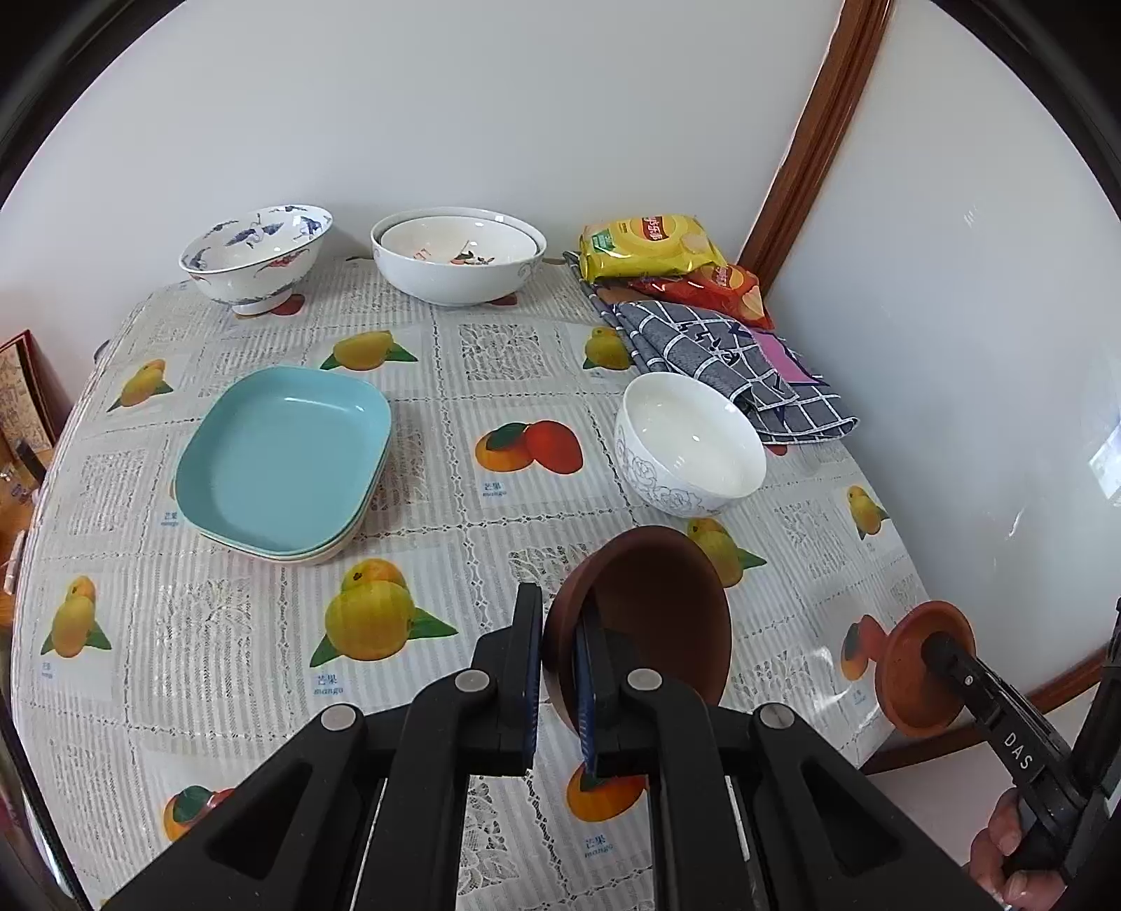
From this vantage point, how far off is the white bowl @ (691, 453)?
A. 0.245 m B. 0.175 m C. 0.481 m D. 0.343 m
D. 0.343 m
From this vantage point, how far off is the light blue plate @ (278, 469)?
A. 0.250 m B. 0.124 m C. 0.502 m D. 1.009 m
A. 0.250 m
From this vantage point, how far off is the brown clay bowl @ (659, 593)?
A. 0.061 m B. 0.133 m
B. 0.133 m
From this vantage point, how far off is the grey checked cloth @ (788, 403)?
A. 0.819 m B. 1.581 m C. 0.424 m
C. 0.424 m
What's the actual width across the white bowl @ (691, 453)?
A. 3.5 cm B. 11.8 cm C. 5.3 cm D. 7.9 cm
B. 11.8 cm
